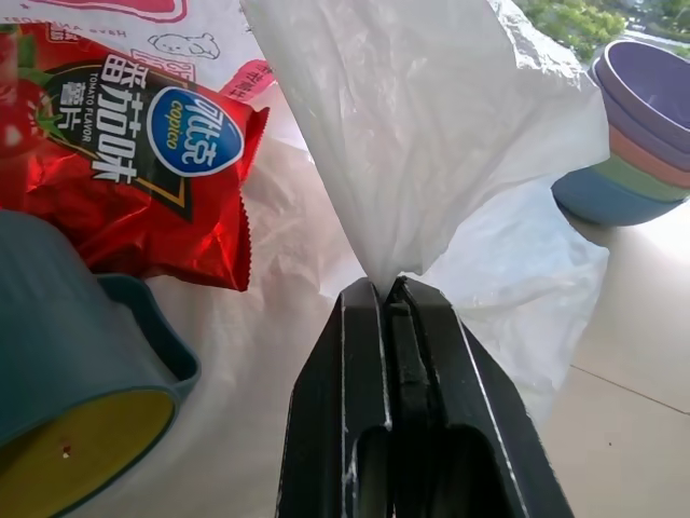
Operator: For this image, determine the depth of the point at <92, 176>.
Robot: 0.162 m
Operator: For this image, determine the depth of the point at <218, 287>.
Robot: 0.200 m
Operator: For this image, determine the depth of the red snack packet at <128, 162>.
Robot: 0.169 m
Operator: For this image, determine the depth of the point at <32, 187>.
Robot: 0.155 m
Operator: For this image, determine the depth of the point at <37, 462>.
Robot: 0.132 m
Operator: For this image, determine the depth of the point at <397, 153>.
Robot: 0.097 m
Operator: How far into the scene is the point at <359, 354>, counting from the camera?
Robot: 0.065 m
